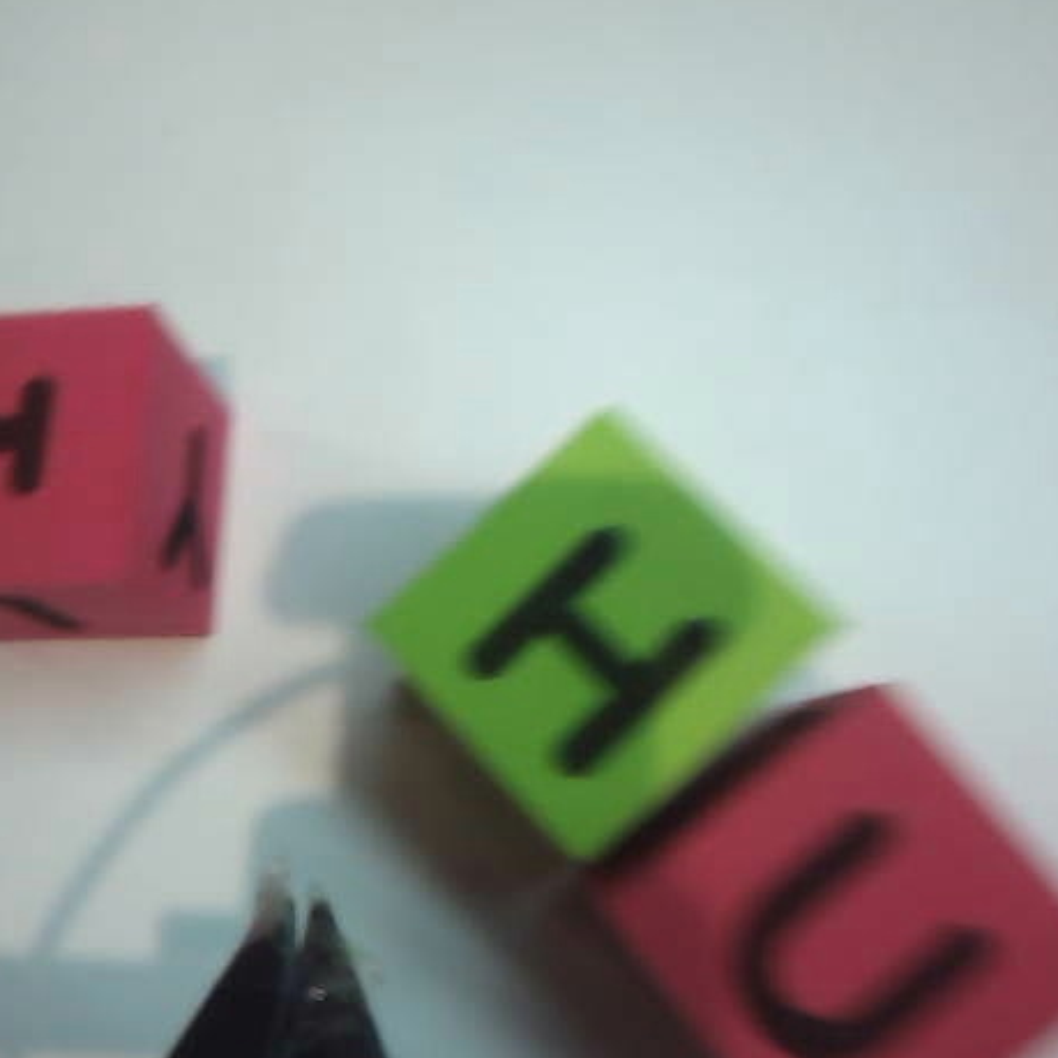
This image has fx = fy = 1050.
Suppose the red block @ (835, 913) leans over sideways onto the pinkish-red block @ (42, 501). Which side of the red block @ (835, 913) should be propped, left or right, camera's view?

left

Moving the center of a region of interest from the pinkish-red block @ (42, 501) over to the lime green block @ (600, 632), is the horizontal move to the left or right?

right

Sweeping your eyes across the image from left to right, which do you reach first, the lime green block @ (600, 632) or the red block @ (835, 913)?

the lime green block

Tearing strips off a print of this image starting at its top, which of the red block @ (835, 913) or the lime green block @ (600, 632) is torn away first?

the lime green block

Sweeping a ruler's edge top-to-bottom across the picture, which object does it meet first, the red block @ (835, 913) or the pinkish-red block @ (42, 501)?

the pinkish-red block

